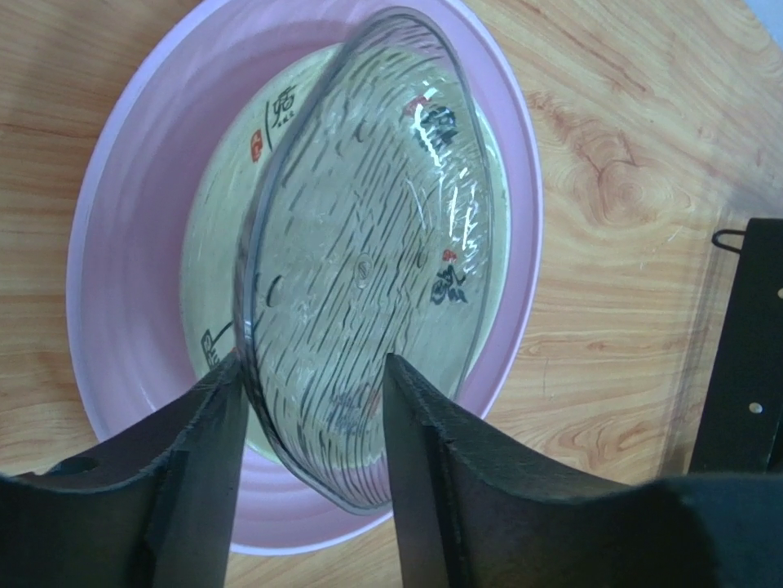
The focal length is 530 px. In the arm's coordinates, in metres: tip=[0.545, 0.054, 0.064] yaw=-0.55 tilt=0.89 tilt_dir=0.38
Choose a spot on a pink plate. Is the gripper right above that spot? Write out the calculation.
Pink plate: pixel (233, 43)
Spot straight below the gripper: (314, 365)
Error right in the picture ≈ -0.011 m
Error up in the picture ≈ 0.088 m
Picture right, in the arm's axes = (cos(yaw), sin(yaw)) = (cos(-0.55), sin(-0.55)) = (0.853, -0.523)
Picture up, in the arm's axes = (-sin(yaw), cos(yaw)) = (0.523, 0.853)
Move = error right * picture right + error up * picture up = -0.011 * (0.853, -0.523) + 0.088 * (0.523, 0.853) = (0.037, 0.081) m
Goal = tip + move = (0.545, 0.054) + (0.037, 0.081) = (0.582, 0.135) m
Length of the move = sqrt(0.037^2 + 0.081^2) = 0.089 m
Lined up (within 0.02 m)? 0.089 >= 0.02, so no
